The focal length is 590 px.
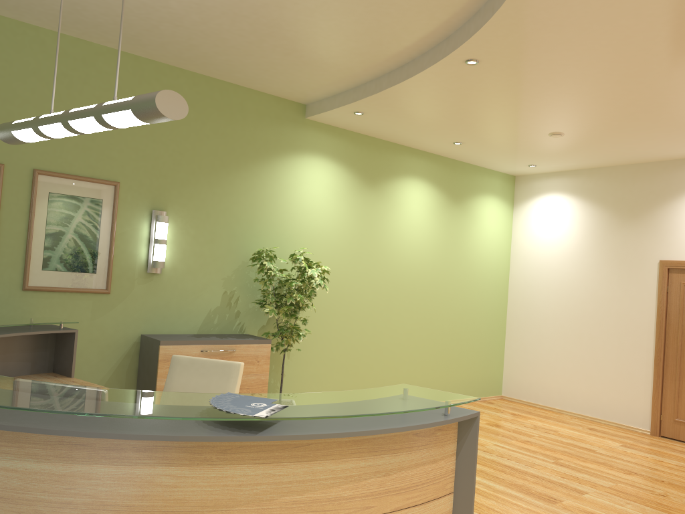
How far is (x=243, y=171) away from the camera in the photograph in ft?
19.9

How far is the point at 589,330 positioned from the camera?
7884 millimetres

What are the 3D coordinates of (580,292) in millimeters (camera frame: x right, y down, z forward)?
(3224, 484, 8019)

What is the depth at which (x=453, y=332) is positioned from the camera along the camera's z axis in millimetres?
8167

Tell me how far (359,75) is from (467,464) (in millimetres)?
3897

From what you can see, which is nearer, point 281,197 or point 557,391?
point 281,197

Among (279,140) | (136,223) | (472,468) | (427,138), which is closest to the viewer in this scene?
(472,468)

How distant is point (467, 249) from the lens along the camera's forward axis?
8316 mm

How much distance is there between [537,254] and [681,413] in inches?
108

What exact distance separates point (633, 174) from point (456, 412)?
20.4 ft

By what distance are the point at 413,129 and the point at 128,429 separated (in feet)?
17.6

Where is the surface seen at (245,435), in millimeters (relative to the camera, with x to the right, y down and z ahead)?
(-322, 590, 1964)

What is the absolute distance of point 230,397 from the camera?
7.40 ft

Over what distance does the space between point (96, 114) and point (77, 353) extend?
3.00 meters

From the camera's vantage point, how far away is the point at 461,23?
4256mm

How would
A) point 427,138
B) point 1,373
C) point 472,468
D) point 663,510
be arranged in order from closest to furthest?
point 472,468
point 1,373
point 663,510
point 427,138

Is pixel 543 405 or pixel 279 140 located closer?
pixel 279 140

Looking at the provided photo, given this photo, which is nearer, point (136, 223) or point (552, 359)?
point (136, 223)

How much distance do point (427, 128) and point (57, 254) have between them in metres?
3.97

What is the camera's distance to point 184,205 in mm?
5690

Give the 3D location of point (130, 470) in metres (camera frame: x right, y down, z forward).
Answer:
(-0.70, 0.70, 1.95)

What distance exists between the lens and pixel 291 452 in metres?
2.09

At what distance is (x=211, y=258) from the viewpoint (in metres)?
5.87
